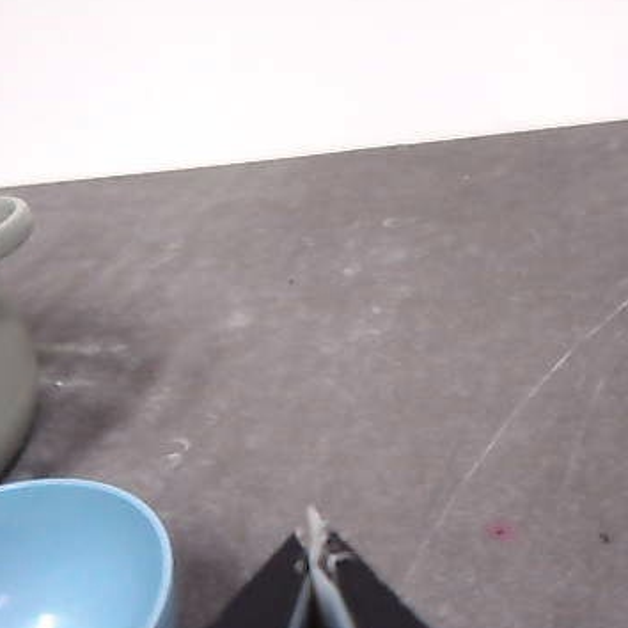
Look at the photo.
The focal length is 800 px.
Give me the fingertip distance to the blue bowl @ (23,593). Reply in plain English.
Straight-line range from the fingertips to the blue bowl: 19.1 cm.

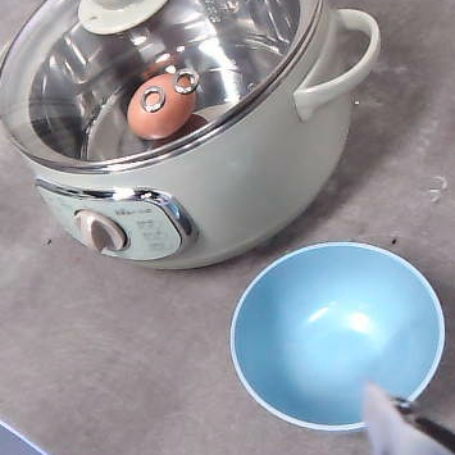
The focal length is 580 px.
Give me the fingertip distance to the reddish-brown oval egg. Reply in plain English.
Straight-line range from the fingertips to the reddish-brown oval egg: 35.2 cm.

